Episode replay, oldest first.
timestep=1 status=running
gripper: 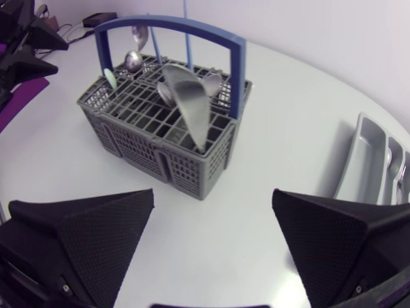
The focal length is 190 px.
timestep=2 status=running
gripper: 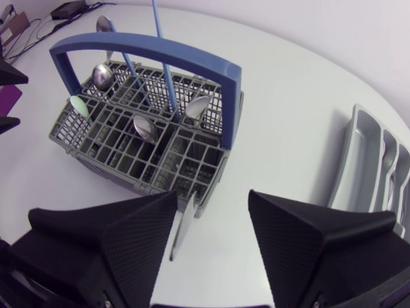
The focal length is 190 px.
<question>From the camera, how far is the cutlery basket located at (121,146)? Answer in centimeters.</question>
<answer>19.2 cm</answer>
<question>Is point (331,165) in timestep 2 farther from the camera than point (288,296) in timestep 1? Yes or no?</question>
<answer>Yes</answer>
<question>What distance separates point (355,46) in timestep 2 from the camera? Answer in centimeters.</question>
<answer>38.7 cm</answer>
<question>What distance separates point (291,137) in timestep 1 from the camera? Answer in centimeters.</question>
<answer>35.4 cm</answer>
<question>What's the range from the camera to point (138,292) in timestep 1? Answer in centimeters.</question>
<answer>20.3 cm</answer>
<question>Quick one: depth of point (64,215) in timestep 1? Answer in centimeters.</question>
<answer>4.3 cm</answer>
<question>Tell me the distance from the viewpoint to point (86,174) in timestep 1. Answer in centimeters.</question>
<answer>30.0 cm</answer>
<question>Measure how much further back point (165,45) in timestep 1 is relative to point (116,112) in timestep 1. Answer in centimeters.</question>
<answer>35.2 cm</answer>
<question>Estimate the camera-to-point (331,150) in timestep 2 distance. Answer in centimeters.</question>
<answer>33.0 cm</answer>
